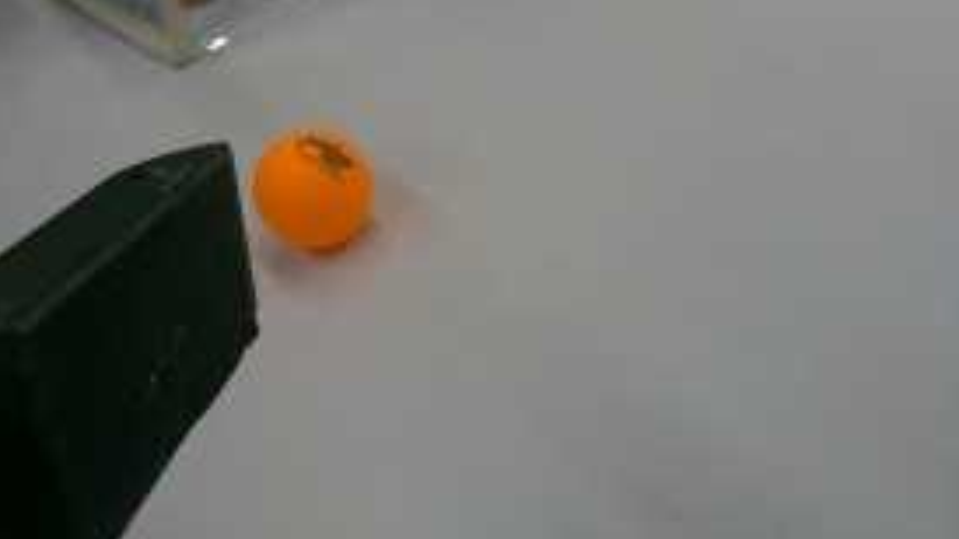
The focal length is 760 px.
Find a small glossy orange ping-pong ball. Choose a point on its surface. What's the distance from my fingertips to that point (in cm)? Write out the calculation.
Where the fingertips would meet: pixel (615, 229), depth ≈ 11.2 cm
Small glossy orange ping-pong ball: pixel (313, 180), depth ≈ 24.5 cm
Forward = object depth - fingertip depth = 24.5 - 11.2 = 13.3 cm
Right of the fingertips ≈ -8.7 cm
Down from the fingertips ≈ -0.8 cm
Straight-line distance = √(forward² + right² + down²) = √(13.3² + (-8.7)² + (-0.8)²) = 15.9 cm
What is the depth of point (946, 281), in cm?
22.4
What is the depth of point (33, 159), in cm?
33.9
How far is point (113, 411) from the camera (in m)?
0.07
